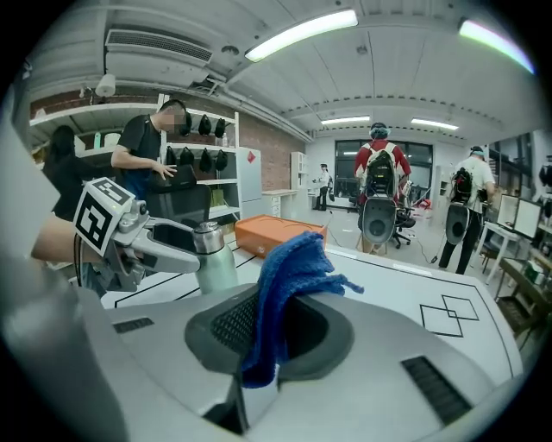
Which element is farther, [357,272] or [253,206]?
[253,206]

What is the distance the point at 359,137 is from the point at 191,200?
5.164 metres

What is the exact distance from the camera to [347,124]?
3.394 metres

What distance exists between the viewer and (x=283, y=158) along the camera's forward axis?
3.773 meters

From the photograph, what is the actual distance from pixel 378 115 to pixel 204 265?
454.8 cm

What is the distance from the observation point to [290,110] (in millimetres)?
2884

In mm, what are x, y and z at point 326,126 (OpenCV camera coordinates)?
(1733, -3166, 3699)

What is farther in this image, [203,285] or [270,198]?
[270,198]

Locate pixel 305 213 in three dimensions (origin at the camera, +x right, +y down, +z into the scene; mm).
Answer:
(927, -186, 3906)

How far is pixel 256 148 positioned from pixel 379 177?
8.804 ft

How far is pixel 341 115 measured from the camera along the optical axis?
2.773 meters

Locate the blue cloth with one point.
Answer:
(289, 277)

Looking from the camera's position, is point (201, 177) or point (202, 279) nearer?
point (202, 279)

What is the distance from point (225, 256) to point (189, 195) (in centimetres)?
84.7

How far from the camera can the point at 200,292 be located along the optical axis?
0.737 feet

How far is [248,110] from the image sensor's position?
2190 millimetres

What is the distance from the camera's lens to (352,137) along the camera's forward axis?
12.155ft

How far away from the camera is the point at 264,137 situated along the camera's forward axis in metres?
3.011
